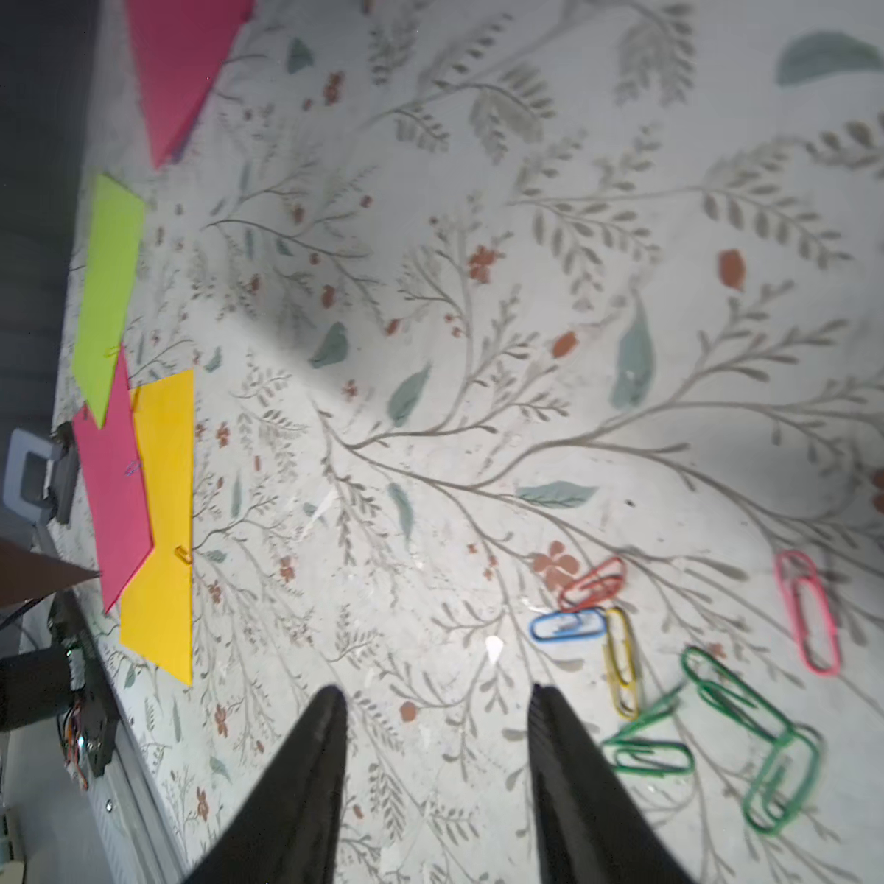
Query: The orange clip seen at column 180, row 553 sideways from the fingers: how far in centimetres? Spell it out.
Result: Left: nineteen centimetres.
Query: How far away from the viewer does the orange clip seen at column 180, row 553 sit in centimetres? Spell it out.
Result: Thirty-five centimetres.
